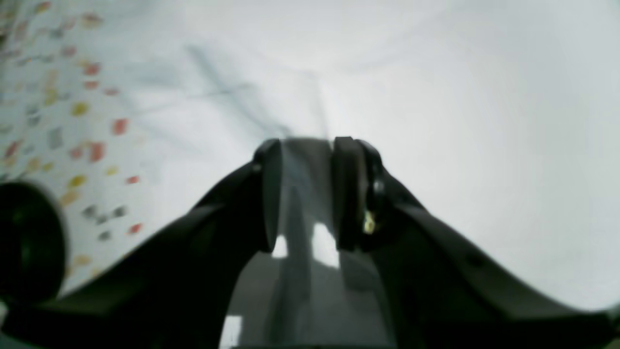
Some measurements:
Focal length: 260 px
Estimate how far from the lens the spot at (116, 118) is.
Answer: 17.2 cm.
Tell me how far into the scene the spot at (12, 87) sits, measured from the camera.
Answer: 19.7 cm.
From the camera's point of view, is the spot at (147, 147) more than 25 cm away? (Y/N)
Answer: N.
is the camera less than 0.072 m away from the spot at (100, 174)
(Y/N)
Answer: N.
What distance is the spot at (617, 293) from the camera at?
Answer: 9.8 cm.
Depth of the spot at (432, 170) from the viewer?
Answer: 11.8 cm.
